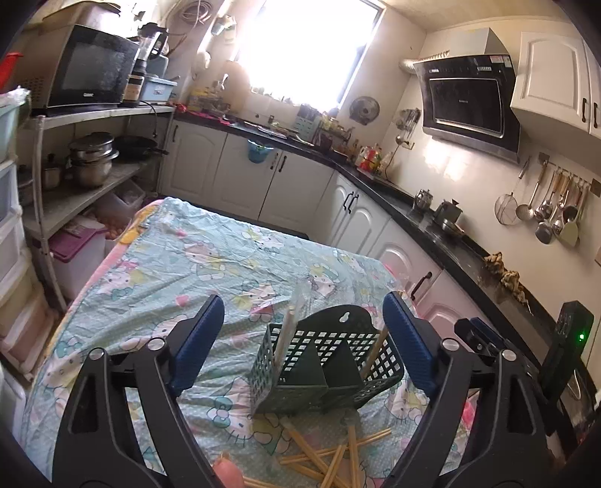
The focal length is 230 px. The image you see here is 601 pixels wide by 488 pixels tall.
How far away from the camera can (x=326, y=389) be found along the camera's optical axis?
0.21 meters

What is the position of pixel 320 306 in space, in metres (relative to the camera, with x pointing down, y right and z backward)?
(0.141, 0.042, -0.473)

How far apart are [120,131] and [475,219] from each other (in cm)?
233.8

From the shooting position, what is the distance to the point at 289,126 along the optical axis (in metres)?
1.93

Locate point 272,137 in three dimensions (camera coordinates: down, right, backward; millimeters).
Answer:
(-712, -197, -1515)

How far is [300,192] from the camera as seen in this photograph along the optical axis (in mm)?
1710

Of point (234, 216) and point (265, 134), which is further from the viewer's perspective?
point (234, 216)

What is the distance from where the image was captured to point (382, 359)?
0.913 ft

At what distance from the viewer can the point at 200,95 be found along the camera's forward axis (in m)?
1.55

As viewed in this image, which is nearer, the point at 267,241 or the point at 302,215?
the point at 267,241

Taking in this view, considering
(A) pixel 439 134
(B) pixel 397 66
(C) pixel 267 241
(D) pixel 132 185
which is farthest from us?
(B) pixel 397 66

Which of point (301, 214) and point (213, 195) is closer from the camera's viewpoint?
point (213, 195)

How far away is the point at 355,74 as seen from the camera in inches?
69.56

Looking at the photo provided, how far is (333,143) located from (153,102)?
151.4cm

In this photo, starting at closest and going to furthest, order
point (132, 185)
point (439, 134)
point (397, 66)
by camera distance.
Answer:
point (132, 185), point (439, 134), point (397, 66)

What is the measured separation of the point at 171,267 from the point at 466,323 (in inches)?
18.37

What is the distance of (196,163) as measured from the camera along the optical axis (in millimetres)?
1467

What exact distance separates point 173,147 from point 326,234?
1254 millimetres

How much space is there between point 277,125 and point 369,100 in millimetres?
950

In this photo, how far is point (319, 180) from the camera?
1684 mm

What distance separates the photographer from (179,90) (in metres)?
1.35

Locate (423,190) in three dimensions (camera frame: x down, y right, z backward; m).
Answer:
(-0.278, 0.708, -1.181)

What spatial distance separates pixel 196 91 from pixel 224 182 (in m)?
0.94
